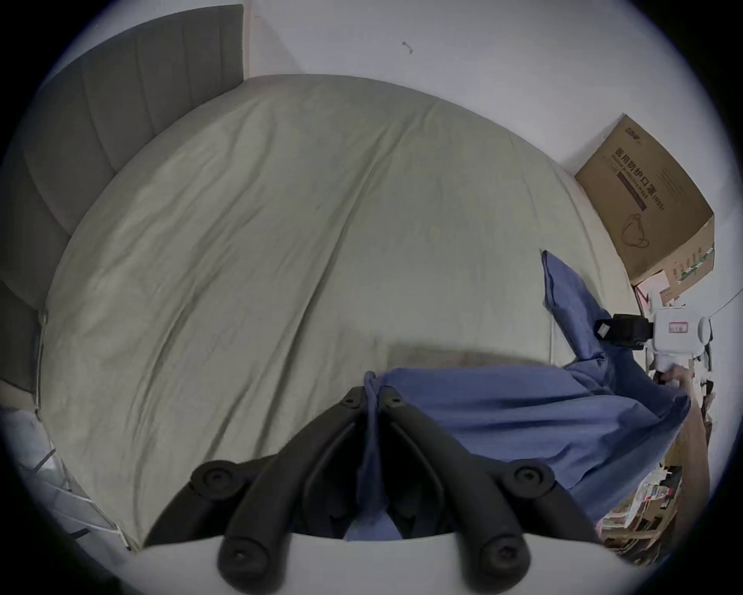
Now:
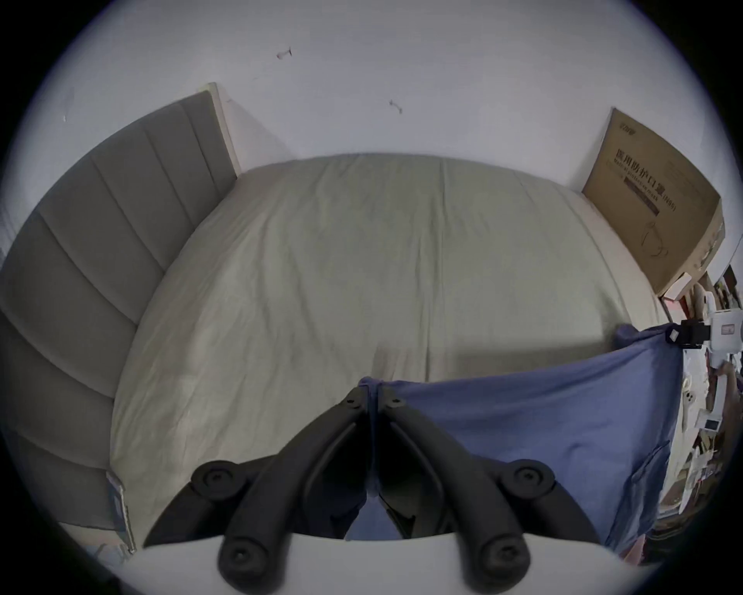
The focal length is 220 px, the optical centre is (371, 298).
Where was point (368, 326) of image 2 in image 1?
[323, 155]
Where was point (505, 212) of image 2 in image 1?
[485, 142]
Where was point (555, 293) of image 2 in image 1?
[520, 201]
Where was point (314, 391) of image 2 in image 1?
[251, 188]
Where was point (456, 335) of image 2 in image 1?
[407, 179]
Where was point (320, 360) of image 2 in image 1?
[268, 169]
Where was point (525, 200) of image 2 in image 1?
[510, 147]
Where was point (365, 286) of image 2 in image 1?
[331, 136]
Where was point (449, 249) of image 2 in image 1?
[419, 137]
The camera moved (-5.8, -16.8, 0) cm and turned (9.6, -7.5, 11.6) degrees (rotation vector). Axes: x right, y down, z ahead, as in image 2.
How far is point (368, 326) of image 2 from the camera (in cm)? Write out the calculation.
In image 1: (323, 155)
Lens distortion: too large to triangulate
Depth by eye ≈ 28.3 cm
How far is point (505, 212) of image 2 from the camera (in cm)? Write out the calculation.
In image 1: (485, 142)
Lens distortion: too large to triangulate
Depth by eye ≈ 44.1 cm
